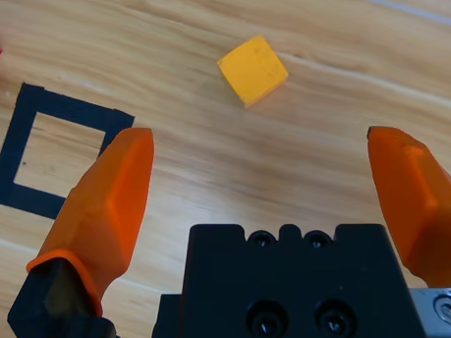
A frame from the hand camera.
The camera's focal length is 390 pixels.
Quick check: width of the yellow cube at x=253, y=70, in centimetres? Approximately 4.1cm.
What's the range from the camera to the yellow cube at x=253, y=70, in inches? The camera is 11.2in from the yellow cube at x=253, y=70.
